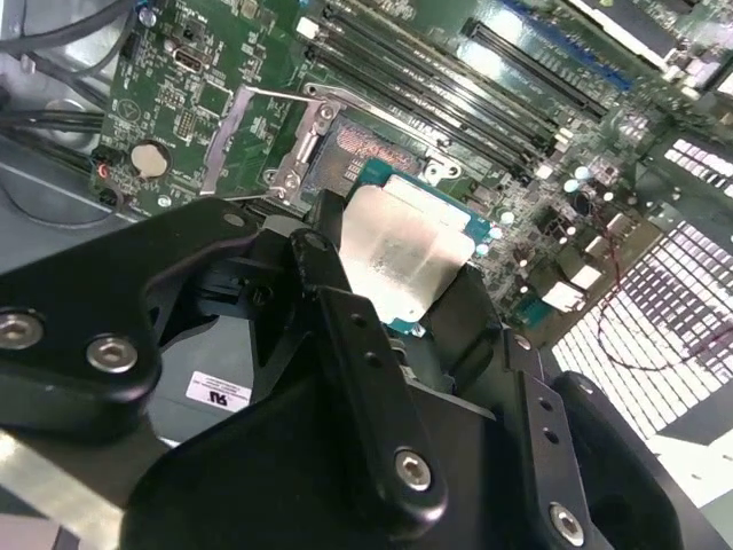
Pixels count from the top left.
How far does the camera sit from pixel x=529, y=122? About 10.1 in.
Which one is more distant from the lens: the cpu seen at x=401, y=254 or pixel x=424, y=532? I'd go with the cpu seen at x=401, y=254.
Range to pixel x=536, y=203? It's roughly 11.3 in from the lens.
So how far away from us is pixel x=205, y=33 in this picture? It's 9.1 in away.
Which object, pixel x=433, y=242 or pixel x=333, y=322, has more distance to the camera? Pixel x=433, y=242 is the farther one.
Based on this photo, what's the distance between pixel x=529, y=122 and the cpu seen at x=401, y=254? That's roughly 6.3 in.
